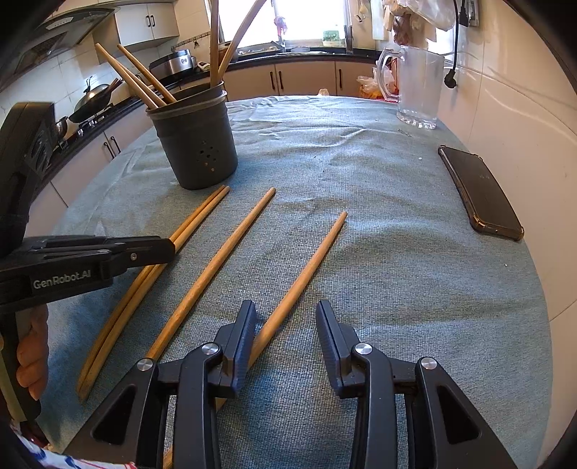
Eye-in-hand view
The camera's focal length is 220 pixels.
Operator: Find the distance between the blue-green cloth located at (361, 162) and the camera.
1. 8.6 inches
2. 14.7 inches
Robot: 1
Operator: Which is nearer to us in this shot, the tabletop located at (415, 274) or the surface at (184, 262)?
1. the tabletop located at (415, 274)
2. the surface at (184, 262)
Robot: 1
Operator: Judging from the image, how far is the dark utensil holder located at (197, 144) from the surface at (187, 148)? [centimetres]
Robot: 1.0 centimetres
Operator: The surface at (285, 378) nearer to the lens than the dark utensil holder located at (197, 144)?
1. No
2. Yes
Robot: 2
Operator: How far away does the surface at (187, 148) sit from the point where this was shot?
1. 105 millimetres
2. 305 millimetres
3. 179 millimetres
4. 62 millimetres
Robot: 3
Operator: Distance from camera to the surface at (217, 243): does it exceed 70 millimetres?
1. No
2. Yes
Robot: 2
